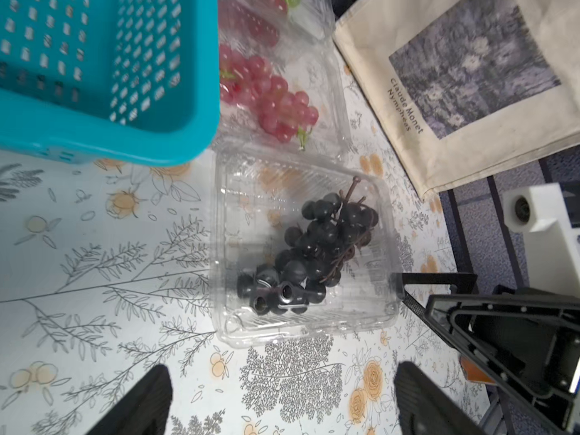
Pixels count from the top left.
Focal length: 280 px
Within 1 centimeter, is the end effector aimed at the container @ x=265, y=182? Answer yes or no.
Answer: no
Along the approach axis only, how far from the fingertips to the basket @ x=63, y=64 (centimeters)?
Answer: 15.2 centimeters
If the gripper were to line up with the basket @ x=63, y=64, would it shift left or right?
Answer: left
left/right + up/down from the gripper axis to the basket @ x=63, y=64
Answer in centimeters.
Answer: left 14.7 centimeters, up 8.8 centimeters
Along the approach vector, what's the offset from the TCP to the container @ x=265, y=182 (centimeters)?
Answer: 21.5 centimeters
